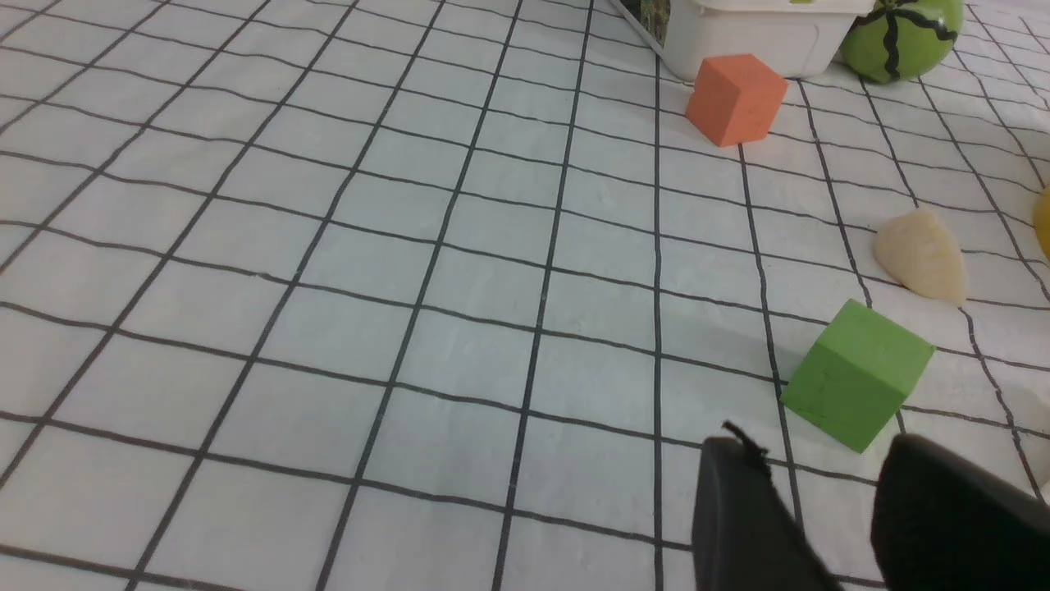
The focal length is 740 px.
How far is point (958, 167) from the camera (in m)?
0.466
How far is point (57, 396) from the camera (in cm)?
24.0
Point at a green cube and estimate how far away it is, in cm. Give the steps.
Location: (855, 380)
Edges: (822, 429), (892, 322)
Size in the image = sqrt((892 - 822)^2 + (429 - 322)^2) = 128 px
Actual size: about 4.7 cm
Distance from the camera = focal length * actual size / size in the image = 740 * 4.7 / 128 = 27.2 cm
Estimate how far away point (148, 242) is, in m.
0.297
